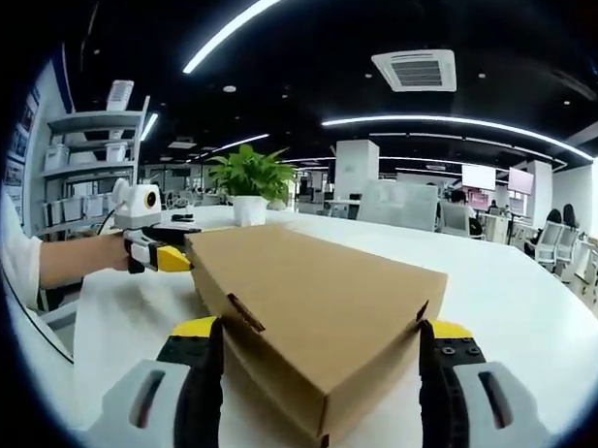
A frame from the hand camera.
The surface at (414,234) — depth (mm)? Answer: Looks like 783 mm.
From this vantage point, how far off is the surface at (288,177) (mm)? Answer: It's about 822 mm away.
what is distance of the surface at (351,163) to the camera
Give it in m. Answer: I'd say 4.673 m.
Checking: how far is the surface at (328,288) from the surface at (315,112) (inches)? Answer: The distance is about 167.0 in.
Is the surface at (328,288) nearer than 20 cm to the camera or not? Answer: yep
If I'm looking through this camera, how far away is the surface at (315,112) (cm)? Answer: I'd estimate 368.2 cm.
